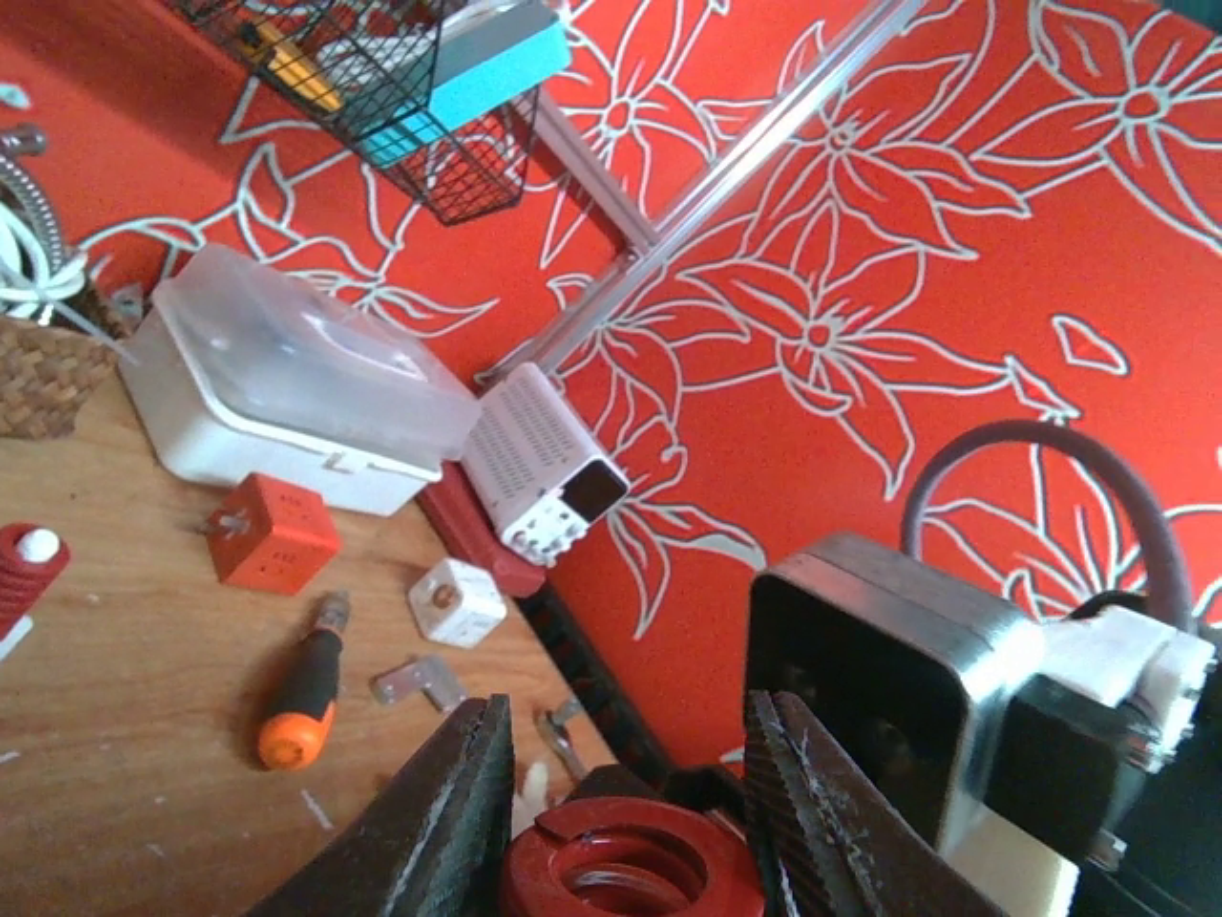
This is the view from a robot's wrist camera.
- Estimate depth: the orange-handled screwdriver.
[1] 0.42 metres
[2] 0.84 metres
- [1]
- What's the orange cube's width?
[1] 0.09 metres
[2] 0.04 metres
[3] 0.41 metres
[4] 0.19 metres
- [1]
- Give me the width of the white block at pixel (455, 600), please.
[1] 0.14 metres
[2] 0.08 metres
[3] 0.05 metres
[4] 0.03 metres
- [2]
